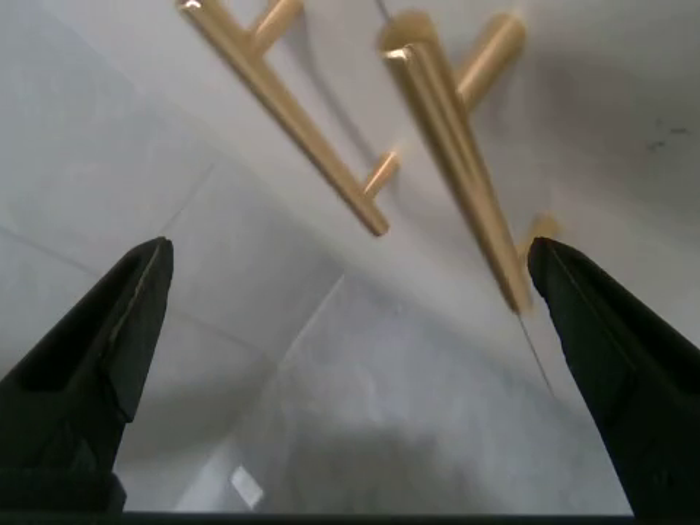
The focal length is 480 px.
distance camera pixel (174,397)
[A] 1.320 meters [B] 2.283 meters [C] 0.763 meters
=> [C]
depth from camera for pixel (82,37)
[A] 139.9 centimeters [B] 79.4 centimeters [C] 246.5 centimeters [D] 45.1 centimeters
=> [D]
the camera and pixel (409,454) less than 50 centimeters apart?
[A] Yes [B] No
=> [B]
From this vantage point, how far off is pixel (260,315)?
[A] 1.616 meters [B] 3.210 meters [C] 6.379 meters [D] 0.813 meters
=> [D]
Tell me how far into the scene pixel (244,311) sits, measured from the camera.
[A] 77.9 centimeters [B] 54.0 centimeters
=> [A]
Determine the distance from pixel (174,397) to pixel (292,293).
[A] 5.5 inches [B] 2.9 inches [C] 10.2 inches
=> [C]
